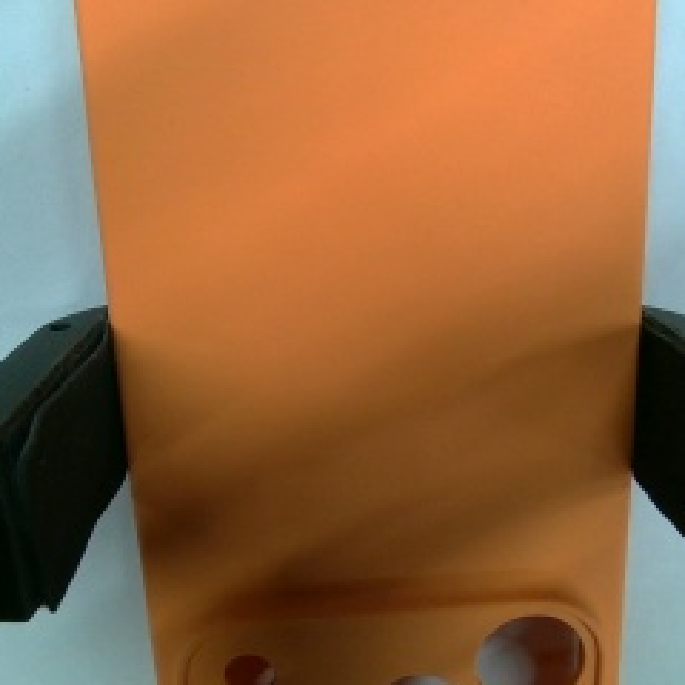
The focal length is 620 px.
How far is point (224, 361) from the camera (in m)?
0.08
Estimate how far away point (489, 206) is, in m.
0.08
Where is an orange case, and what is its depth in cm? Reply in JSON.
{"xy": [372, 158], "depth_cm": 7.6}
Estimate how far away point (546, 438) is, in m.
0.08
